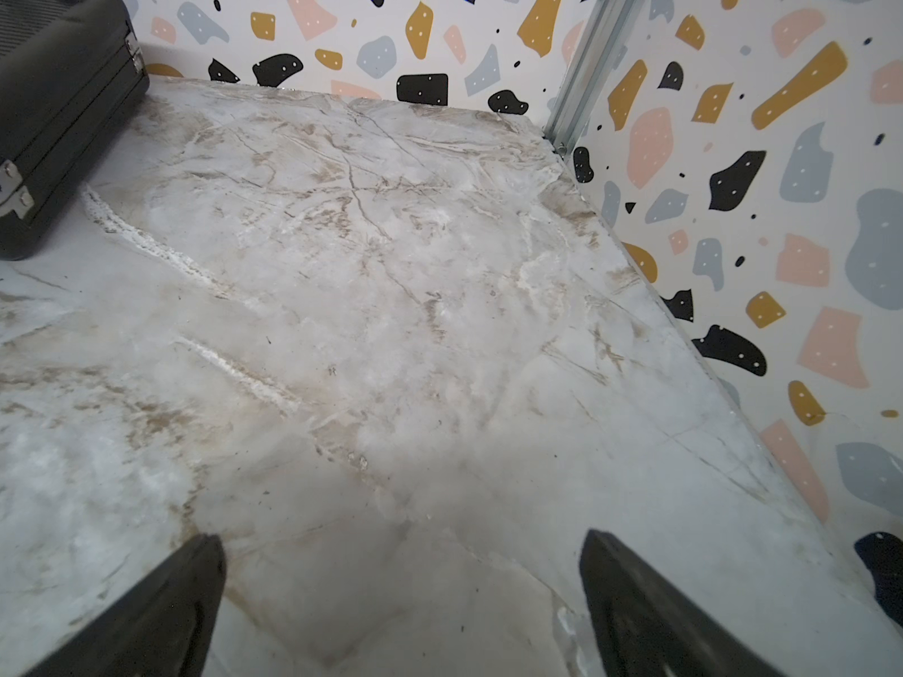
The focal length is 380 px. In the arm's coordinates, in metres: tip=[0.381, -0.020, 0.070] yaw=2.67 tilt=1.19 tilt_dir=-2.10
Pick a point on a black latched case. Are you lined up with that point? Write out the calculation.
Black latched case: pixel (8, 86)
Spot straight below the gripper: (384, 595)
Offset right in the picture ≈ -0.194 m
Offset up in the picture ≈ 0.173 m
Picture right, in the arm's axes = (cos(yaw), sin(yaw)) = (cos(2.67), sin(2.67)) = (-0.891, 0.454)
Picture up, in the arm's axes = (-sin(yaw), cos(yaw)) = (-0.454, -0.891)
Move = offset right · picture right + offset up · picture up = -0.194 · (-0.891, 0.454) + 0.173 · (-0.454, -0.891) = (0.094, -0.242) m
New position = tip + move = (0.381, -0.020) + (0.094, -0.242) = (0.475, -0.262) m
Length of the move = √(0.094² + (-0.242)²) = 0.260 m
Lined up (within 0.02 m)? 0.260 ≥ 0.02, so no
